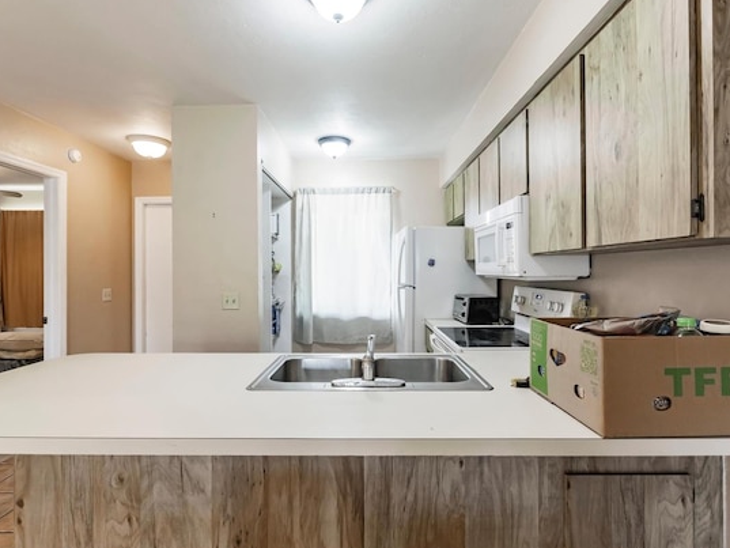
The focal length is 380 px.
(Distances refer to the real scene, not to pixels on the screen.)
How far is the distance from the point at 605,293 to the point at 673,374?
0.99m

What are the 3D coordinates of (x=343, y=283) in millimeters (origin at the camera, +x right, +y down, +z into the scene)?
(-226, 95, 3917)

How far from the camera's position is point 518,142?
198cm

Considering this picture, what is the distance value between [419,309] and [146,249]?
2906 mm

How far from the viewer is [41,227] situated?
4855 mm

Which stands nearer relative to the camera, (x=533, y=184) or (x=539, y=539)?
(x=539, y=539)

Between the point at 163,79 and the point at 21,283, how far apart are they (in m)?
4.30

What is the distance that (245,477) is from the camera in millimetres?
1028

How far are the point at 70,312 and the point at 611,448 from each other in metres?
3.74

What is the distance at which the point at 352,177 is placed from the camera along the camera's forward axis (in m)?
3.97

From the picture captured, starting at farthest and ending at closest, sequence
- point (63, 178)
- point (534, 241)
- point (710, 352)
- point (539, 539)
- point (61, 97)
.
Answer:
point (63, 178) > point (61, 97) > point (534, 241) > point (539, 539) > point (710, 352)

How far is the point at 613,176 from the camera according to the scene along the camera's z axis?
1.22 metres

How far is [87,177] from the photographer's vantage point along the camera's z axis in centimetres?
328

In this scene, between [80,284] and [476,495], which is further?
[80,284]

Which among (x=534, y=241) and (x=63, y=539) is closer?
(x=63, y=539)

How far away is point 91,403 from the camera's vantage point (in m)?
1.07

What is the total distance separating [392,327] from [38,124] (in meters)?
3.36

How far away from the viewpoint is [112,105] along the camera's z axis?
254 cm

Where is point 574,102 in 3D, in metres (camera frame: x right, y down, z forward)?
(0.80, -0.65, 1.43)

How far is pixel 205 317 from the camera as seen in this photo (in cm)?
255

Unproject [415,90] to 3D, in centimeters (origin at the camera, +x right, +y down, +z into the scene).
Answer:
(32, -117, 238)

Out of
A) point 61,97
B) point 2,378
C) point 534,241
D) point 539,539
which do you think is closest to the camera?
point 539,539

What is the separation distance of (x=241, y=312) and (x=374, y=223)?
183 cm
